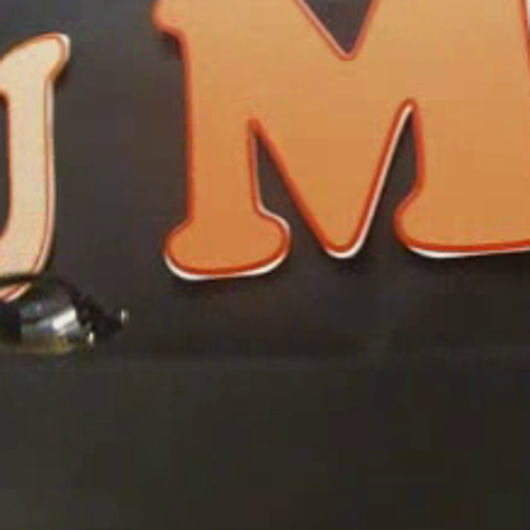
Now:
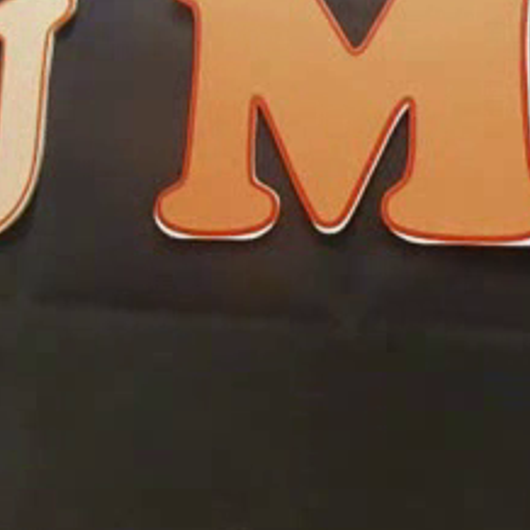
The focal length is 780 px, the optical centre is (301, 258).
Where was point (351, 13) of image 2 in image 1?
[339, 17]
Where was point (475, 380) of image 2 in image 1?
[524, 407]
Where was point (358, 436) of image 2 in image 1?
[403, 478]
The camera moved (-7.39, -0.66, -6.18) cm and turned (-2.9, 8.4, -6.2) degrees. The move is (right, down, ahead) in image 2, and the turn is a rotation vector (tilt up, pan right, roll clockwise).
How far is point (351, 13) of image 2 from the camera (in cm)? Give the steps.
In image 1: (339, 17)
Lens distortion: too large to triangulate
Depth by eye ≈ 64.5 cm
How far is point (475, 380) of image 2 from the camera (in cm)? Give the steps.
In image 1: (524, 407)
Lens distortion: too large to triangulate
Depth by eye ≈ 61.3 cm
